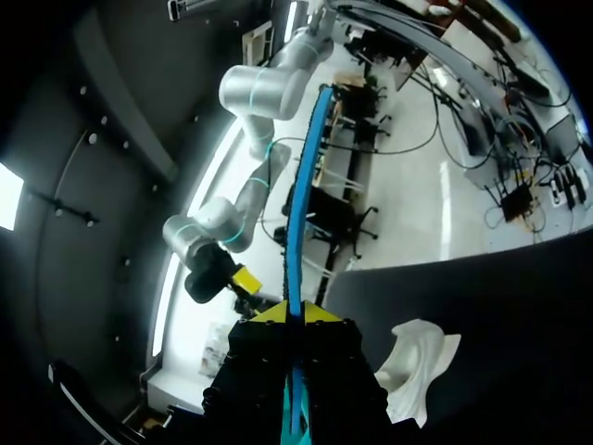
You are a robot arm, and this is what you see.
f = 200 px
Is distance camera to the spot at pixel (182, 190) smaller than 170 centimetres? No
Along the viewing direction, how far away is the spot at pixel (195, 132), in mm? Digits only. 2994
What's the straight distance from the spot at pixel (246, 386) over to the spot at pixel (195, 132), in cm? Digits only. 395.7
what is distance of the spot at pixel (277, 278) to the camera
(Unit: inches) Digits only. 121.1
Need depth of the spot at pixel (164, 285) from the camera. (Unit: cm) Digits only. 233.8
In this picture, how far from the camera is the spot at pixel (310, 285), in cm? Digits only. 319.5
